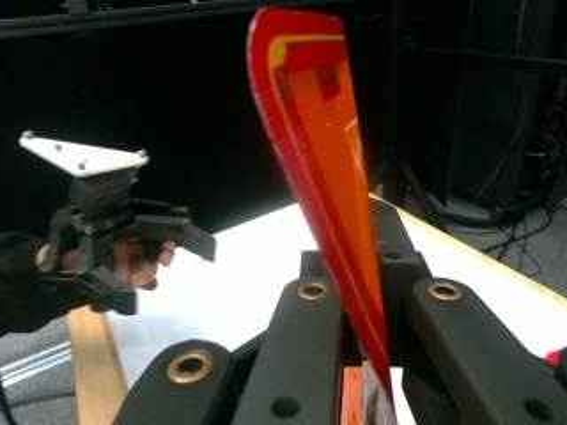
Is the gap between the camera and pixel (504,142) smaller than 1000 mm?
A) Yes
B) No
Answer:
B)
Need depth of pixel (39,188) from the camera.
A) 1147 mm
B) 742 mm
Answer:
A)
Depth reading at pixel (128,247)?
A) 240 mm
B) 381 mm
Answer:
B)
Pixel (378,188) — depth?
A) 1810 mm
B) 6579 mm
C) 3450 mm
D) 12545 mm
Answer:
A)
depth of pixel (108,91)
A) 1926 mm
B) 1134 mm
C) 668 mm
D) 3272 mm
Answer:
B)
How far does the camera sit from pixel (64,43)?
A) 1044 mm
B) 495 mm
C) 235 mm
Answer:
A)
